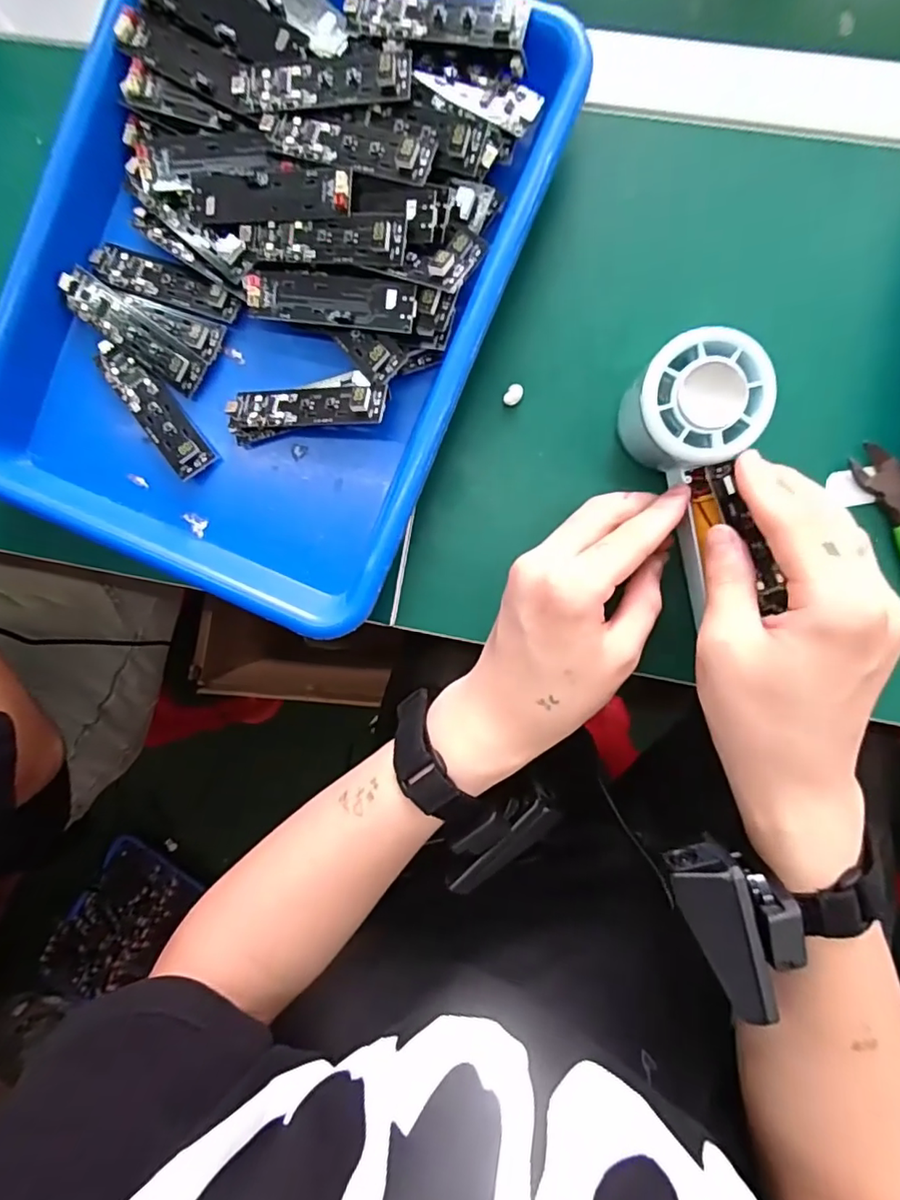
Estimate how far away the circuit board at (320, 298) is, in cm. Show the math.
Opposite edges: (245, 291), (416, 309)
Real size ~ 9.1 cm
Size in pixels = sqrt((416 - 245)**2 + (309 - 291)**2) = 172 px
Focal length ~ 560 px
Distance = focal length * real size / size in pixels = 560 * 9.1 / 172 = 29.6 cm
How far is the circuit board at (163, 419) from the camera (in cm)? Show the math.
Opposite edges: (104, 340), (203, 472)
Real size ~ 9.4 cm
Size in pixels = sqrt((203 - 104)**2 + (472 - 340)**2) = 165 px
Distance = focal length * real size / size in pixels = 560 * 9.4 / 165 = 31.9 cm
